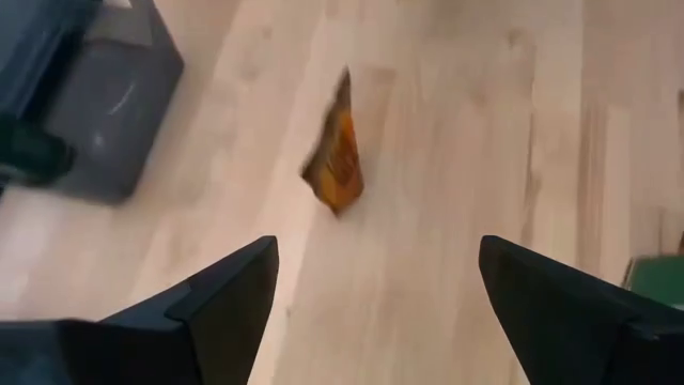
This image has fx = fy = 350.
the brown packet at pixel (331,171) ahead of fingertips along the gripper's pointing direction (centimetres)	14.6
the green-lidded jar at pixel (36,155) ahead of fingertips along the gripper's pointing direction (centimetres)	19.0
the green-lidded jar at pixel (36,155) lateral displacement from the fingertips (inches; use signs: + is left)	10.8
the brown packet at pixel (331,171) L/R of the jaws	left
